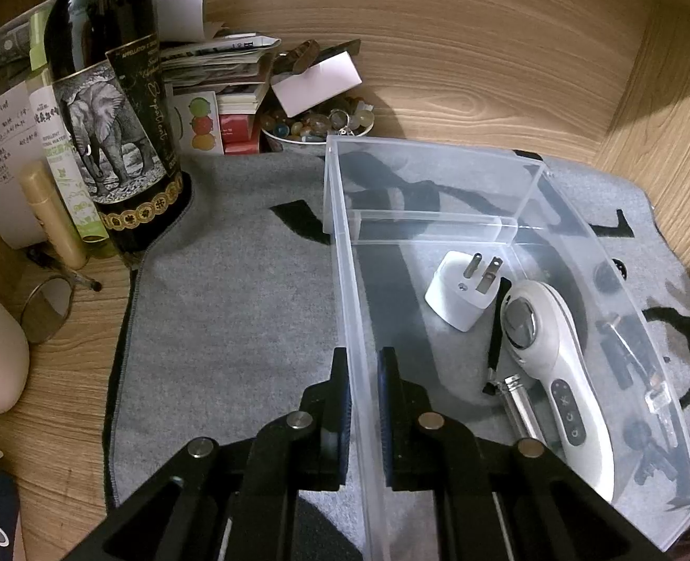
Operator: Let me check the distance from the surface at (x=607, y=294) to the surface at (x=335, y=99). [cm]
Robot: Approx. 28.5 centimeters.
Operator: Let me check the distance from the surface at (x=221, y=298) to the surface at (x=489, y=237). [cm]
Robot: Approx. 20.4 centimeters.
Operator: Let me check the distance from the surface at (x=475, y=367) to the surface at (x=300, y=374). [cm]
Robot: Approx. 10.2 centimeters.
Operator: Along the viewing direction, how far away is the surface at (x=489, y=237) (cm)?
Robot: Approx. 23.9 centimeters.
Operator: Estimate how far from the lens the surface at (x=607, y=294) is. [cm]
Robot: Approx. 14.3 centimeters.
Operator: How far away does the surface at (x=335, y=99) sit from the point where this was shot (cm)?
Robot: Approx. 28.1 centimeters.
